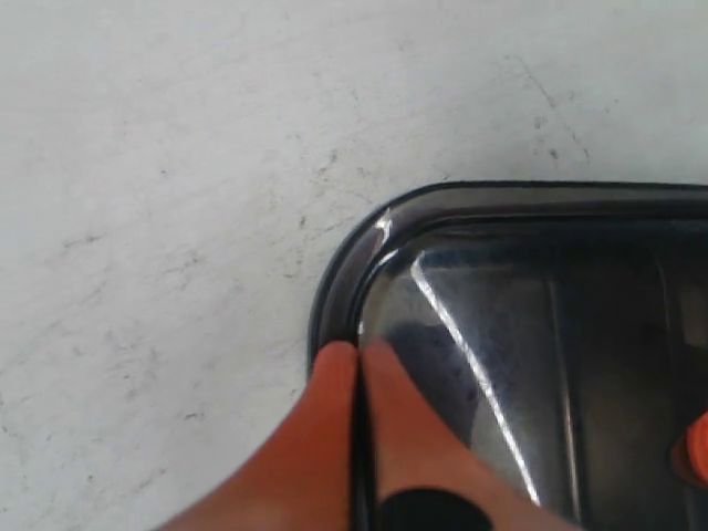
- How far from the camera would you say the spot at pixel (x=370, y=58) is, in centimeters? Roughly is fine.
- Roughly 22 centimeters from the viewpoint.
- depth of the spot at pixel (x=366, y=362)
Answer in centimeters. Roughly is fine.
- It's roughly 10 centimeters from the lens.
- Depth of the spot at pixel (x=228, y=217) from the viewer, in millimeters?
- It's roughly 193 millimeters from the lens.
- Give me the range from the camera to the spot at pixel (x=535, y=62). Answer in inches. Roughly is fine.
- 10 inches or so.
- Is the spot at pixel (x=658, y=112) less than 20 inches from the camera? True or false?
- true
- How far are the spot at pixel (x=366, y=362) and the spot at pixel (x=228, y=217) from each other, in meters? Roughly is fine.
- About 0.11 meters apart.
